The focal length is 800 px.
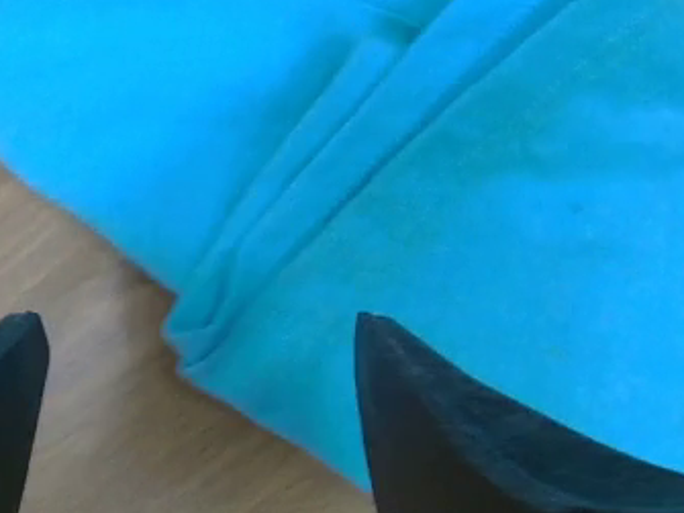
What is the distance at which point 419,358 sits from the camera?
0.119 m

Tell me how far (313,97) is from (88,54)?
54 mm

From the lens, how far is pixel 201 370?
0.614ft

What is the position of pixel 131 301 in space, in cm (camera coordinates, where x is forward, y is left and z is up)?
(19.4, 5.2, -1.1)

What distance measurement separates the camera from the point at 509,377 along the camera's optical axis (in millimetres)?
193

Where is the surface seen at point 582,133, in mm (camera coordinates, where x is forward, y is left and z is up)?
(187, -53, 27)

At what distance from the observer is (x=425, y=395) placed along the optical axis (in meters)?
0.103

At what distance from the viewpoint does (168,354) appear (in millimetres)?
196

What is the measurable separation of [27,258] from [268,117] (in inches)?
2.75

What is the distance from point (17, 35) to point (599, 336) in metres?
0.153

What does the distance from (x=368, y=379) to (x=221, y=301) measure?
57 mm

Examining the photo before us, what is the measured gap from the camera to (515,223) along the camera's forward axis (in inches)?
7.48

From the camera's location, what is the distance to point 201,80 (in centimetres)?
18.4

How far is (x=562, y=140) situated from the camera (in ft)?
0.610

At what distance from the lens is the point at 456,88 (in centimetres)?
17.2

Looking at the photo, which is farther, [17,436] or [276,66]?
[276,66]

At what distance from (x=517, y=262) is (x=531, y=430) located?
0.338 feet

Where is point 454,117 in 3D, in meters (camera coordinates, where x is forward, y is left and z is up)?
(0.174, -0.023, 0.030)

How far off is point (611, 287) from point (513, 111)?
0.159ft

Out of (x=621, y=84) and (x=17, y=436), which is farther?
(x=621, y=84)
